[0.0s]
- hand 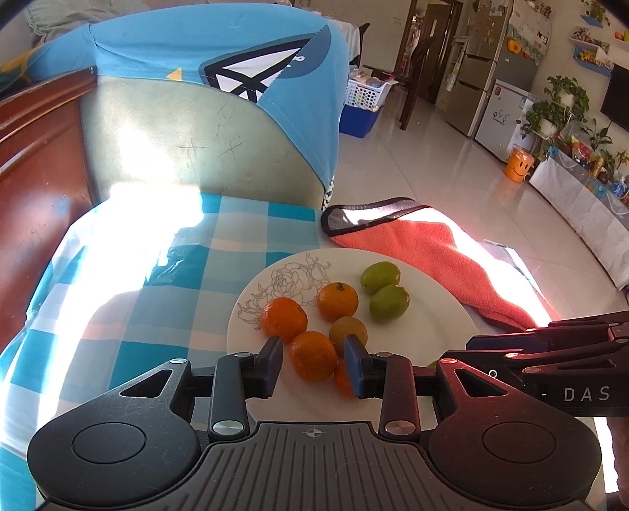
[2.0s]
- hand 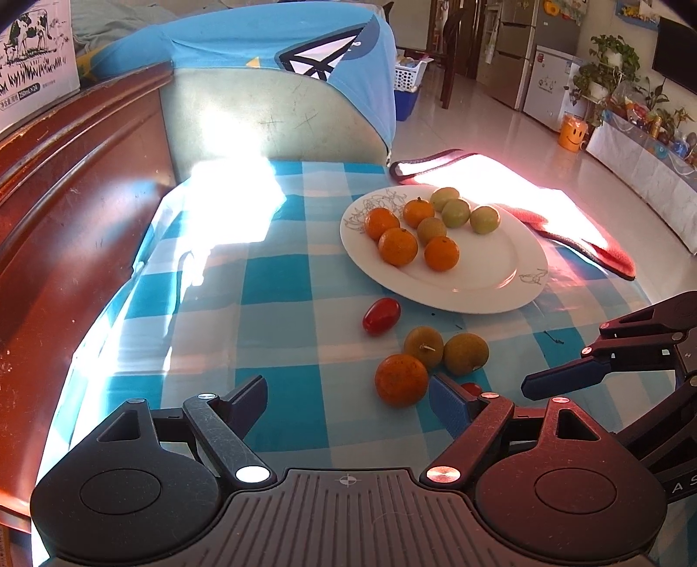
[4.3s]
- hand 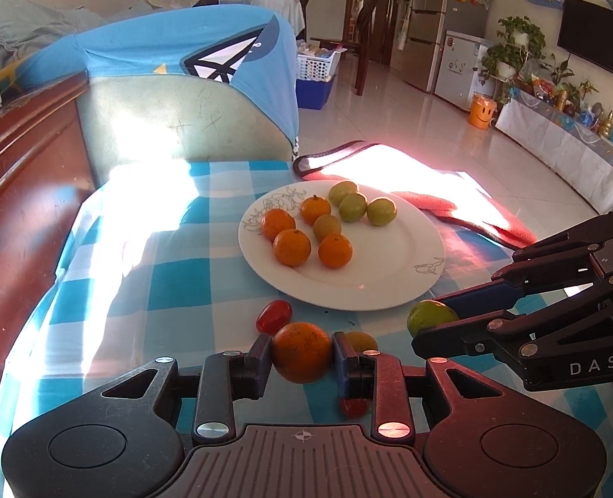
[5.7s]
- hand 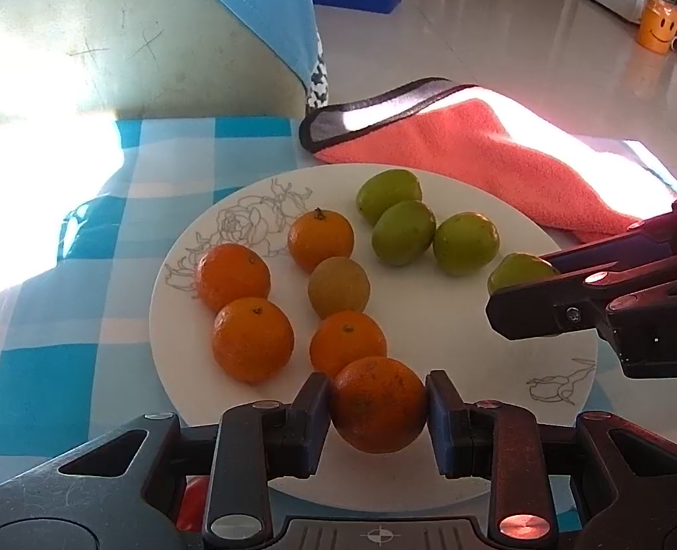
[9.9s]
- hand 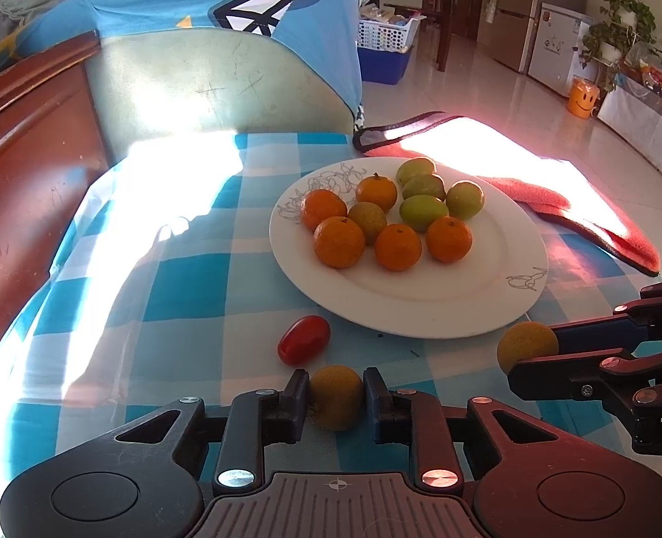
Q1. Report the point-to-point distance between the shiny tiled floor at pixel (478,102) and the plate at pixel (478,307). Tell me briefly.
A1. Close to 69.9 in.

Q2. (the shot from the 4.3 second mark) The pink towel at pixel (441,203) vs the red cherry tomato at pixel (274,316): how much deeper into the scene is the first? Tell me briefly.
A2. It's 5.3 in farther away.

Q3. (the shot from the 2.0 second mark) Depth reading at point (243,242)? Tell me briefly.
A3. Estimated at 11.7 in.

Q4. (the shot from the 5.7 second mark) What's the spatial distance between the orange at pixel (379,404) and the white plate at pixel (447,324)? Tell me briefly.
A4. Straight line: 3.7 in.

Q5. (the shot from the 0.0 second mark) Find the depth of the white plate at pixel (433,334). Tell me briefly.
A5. Around 9.0 in.

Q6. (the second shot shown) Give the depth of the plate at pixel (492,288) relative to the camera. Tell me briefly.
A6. 10.1 in or so.

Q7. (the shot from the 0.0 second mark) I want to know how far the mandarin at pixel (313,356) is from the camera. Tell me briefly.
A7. Looks like 6.7 in.

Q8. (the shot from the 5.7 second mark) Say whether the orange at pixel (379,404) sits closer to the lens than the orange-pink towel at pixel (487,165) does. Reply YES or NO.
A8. YES.

